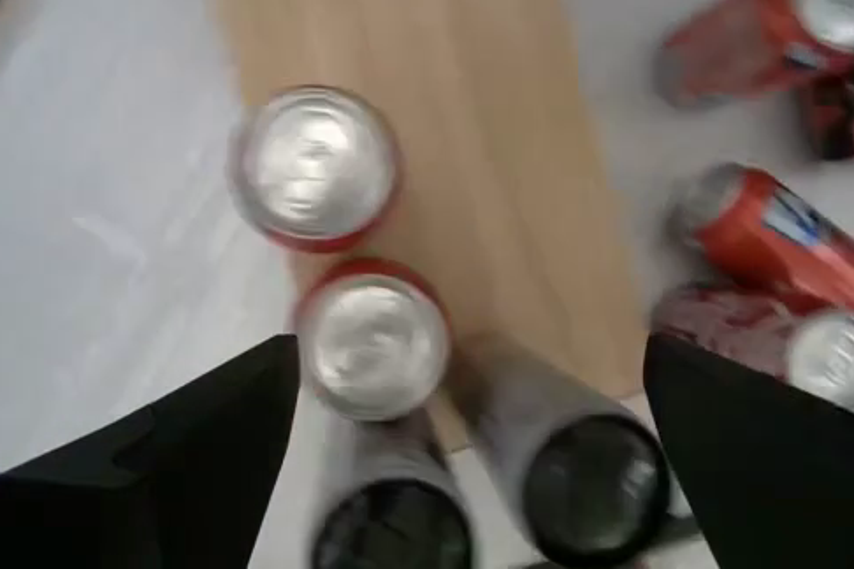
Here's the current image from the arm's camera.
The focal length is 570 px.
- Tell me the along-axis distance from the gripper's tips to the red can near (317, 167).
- 10.5 centimeters
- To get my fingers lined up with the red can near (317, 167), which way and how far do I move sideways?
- left: 4.5 centimeters
